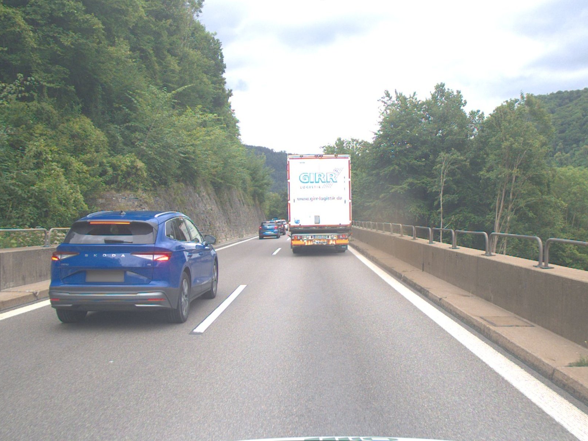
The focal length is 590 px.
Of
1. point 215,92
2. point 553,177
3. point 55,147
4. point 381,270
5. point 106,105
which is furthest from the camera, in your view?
point 553,177

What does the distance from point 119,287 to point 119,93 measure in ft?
81.0

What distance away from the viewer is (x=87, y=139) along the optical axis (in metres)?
25.0

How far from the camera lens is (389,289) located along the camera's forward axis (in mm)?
12818

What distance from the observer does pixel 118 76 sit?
27251mm

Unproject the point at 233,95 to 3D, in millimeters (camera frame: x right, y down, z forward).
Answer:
(-7305, -14570, 72813)

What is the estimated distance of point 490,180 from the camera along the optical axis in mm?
76971

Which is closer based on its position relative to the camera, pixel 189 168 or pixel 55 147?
pixel 55 147

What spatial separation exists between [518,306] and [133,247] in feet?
18.1

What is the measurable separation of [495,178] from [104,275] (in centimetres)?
7225

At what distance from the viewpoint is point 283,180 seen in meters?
23.4

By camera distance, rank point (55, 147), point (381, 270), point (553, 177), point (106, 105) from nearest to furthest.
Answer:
point (381, 270)
point (55, 147)
point (106, 105)
point (553, 177)

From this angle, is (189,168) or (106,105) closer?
(106,105)

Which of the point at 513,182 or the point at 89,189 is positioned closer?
the point at 89,189

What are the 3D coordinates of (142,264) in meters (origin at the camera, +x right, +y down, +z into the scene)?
(-1.82, 0.50, 7.23)

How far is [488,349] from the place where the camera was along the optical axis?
6879 mm

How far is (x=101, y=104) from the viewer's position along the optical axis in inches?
1141

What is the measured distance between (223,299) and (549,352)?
21.9 feet

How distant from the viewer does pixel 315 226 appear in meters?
23.2

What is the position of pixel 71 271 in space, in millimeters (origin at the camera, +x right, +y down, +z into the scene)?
(-2605, 573, 7070)

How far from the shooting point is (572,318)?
6.89m

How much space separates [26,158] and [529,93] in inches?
2454

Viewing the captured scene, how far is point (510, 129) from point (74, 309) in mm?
65378
